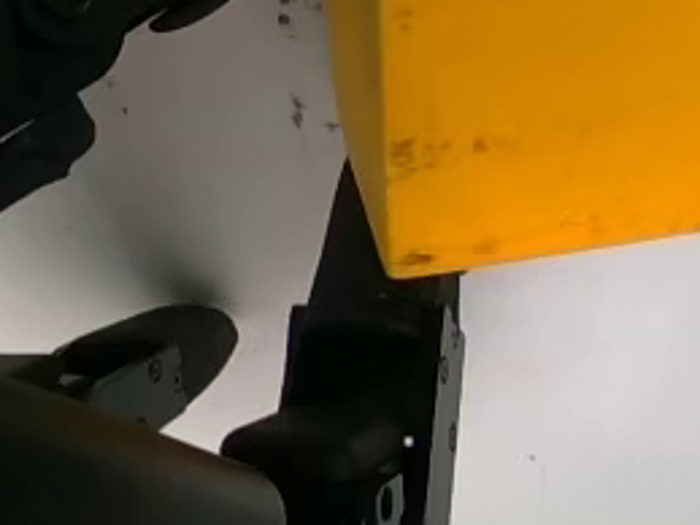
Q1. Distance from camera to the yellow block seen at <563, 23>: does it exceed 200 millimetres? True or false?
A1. False.

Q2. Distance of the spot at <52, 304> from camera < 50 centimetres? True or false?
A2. True.

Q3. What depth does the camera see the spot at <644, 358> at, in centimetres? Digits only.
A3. 27.9

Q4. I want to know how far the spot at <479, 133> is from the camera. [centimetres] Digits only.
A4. 13.2

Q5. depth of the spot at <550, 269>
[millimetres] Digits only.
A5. 248

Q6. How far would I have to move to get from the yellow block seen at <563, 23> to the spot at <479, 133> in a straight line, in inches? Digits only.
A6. 0.6

